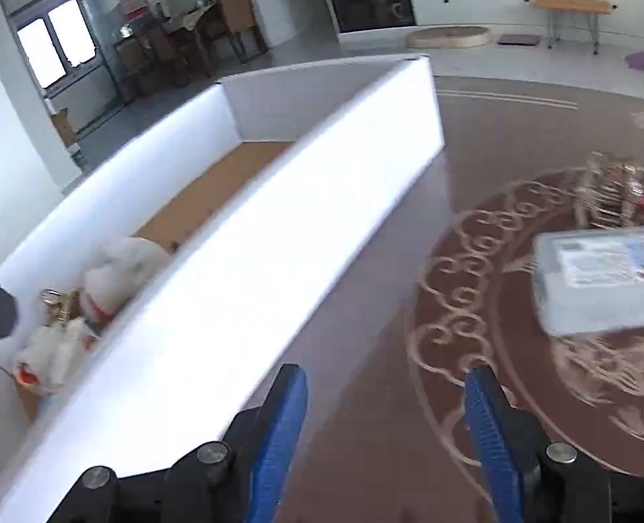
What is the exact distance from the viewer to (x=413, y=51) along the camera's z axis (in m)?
2.506

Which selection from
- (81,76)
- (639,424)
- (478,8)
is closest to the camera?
(639,424)

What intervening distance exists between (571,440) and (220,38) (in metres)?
4.658

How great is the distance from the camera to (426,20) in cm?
261.6

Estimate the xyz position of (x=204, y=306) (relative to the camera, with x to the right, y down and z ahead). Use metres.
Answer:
(-0.062, 0.023, 0.207)

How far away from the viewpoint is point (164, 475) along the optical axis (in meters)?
0.077

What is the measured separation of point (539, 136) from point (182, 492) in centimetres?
40.8

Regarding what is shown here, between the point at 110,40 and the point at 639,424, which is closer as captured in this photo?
the point at 639,424

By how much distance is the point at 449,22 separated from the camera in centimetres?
250.8

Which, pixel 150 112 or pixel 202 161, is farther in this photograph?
pixel 150 112

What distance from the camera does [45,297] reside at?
14.82 inches

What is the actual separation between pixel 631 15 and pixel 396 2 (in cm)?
179.7

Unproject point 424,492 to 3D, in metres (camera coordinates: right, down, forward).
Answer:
(0.045, 0.109, 0.163)

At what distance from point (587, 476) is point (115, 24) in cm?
600.9

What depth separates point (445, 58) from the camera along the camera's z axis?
2.223 meters

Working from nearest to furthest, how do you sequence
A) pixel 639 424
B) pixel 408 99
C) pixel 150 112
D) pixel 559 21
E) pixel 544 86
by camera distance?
pixel 639 424 < pixel 408 99 < pixel 544 86 < pixel 559 21 < pixel 150 112

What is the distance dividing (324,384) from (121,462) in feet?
0.412

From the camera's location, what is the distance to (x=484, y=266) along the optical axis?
0.826ft

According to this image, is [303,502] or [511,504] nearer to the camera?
[511,504]

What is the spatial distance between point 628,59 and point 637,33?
0.301 m

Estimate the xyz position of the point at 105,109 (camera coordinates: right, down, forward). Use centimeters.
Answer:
(-293.9, -198.0, 456.1)

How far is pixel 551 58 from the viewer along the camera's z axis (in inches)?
71.39

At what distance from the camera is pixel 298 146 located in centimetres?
24.3
